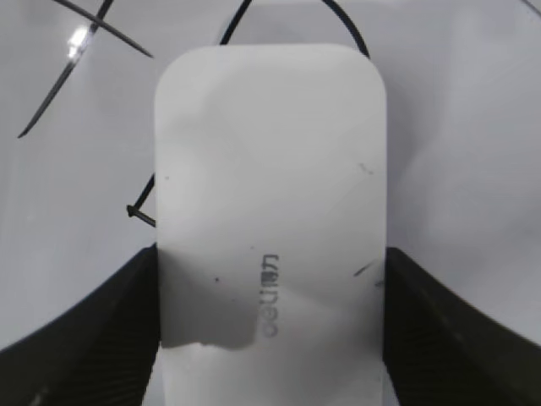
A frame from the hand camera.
Quick one: the point at x=280, y=116 or the point at x=489, y=375, which is farther out from the camera? point at x=280, y=116
Tell me the distance from the viewpoint to the point at x=304, y=211. Answer in inches. A rough figure will do. Number only. 4
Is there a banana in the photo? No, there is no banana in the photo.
For this image, is the camera closer to the point at x=74, y=263 or not, when compared with the point at x=312, y=370? no
How much distance lies between the point at x=312, y=370 and the eraser seen at x=271, y=186, point to point? Answer in inches. A rough figure will do. Number only. 2
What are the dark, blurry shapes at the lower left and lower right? Gripper fingers
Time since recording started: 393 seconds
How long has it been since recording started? It has been 393 seconds since recording started.
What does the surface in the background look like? It is a plain, pale, whitish-grey surface.
